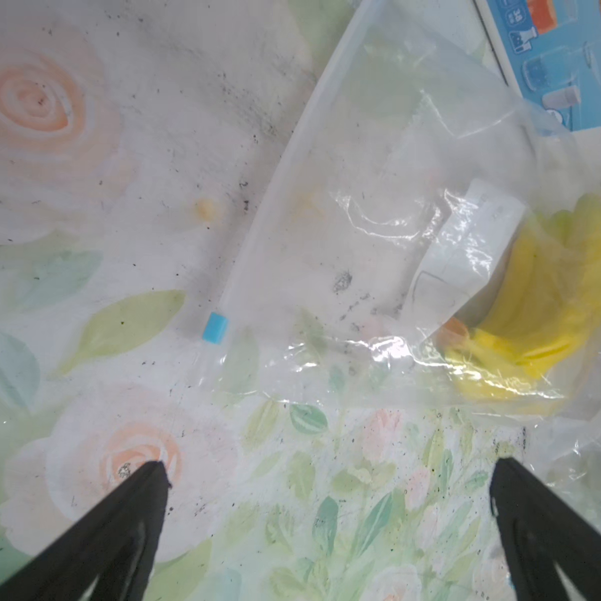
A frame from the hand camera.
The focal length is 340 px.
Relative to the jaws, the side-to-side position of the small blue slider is 6.7cm left.
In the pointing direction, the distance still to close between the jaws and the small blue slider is 9.8cm.
